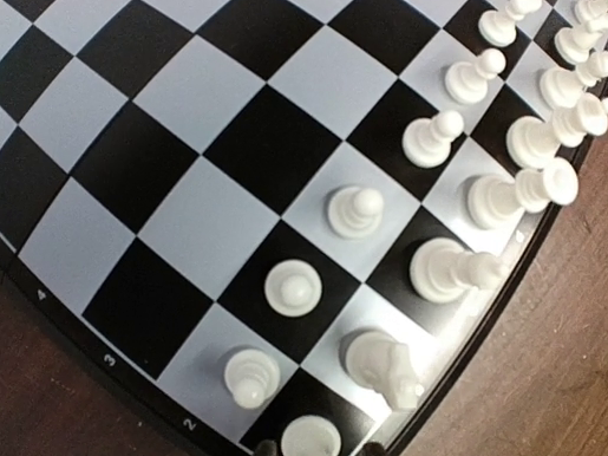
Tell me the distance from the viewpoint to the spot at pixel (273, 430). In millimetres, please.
About 110 millimetres
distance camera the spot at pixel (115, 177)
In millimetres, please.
About 116 millimetres
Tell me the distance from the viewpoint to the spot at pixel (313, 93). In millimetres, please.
About 124 millimetres
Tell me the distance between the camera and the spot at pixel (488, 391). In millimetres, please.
About 134 millimetres
